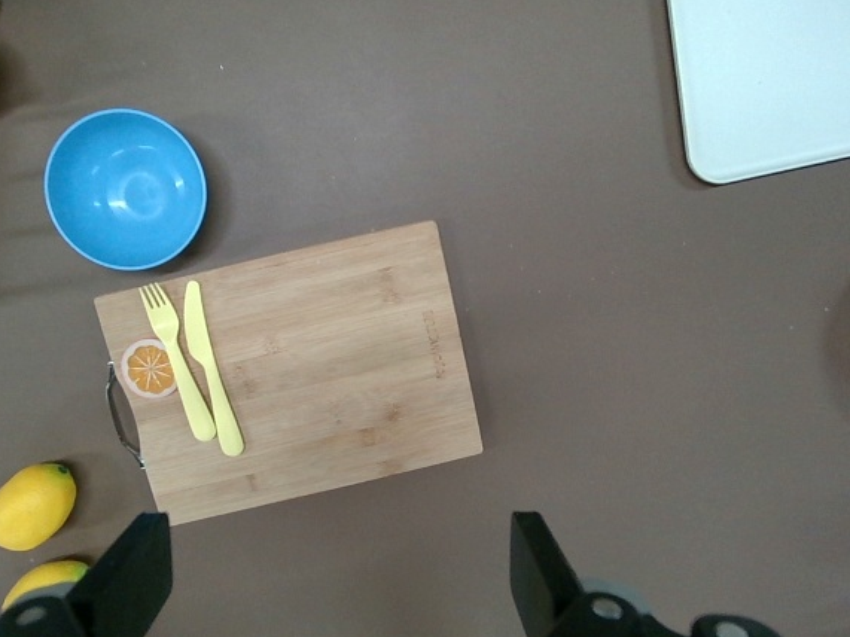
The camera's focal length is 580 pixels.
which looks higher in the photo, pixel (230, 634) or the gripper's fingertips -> In the photo, the gripper's fingertips appear higher than pixel (230, 634).
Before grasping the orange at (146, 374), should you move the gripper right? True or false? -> False.
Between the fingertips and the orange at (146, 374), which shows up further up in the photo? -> The orange at (146, 374) is further up in the photo.
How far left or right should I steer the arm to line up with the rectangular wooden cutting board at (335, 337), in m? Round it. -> I'd say 0.03 metres left.
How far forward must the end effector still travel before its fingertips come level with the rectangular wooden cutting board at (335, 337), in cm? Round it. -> About 39 centimetres along the axis.
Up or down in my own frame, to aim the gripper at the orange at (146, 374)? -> It's down.
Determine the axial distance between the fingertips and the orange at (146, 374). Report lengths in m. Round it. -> Still 0.38 metres.
